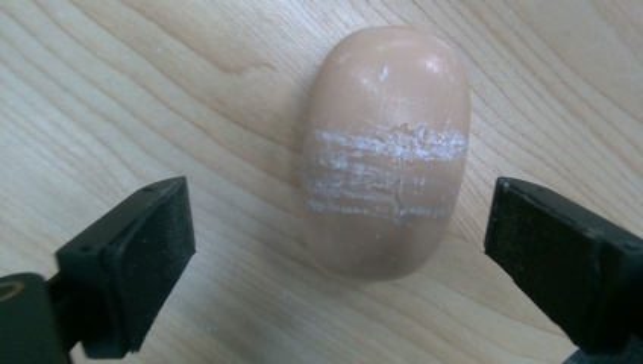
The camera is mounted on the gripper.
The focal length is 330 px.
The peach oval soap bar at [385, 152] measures 5.6 centimeters across.
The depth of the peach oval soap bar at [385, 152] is 10.7 centimeters.
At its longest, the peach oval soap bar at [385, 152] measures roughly 8.8 centimeters.
